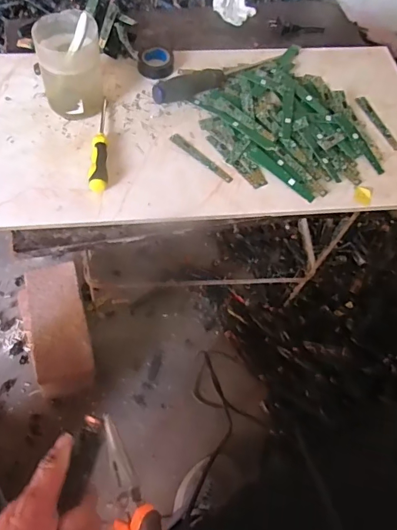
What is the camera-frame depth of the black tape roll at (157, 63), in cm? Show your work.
Edges: (137, 63), (173, 63)
Physical span parallel to the image plane ~ 5.1 cm
Span in pixels = 173 - 137 = 36 px
Focal length ~ 430 px
Distance from the camera = focal length * physical span / span in pixels = 430 * 5.1 / 36 = 60.9 cm
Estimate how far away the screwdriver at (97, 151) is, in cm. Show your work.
Edges: (104, 99), (104, 190)
Physical span parallel to the image plane ~ 11.4 cm
Span in pixels = 190 - 99 = 91 px
Distance from the camera = focal length * physical span / span in pixels = 430 * 11.4 / 91 = 53.9 cm
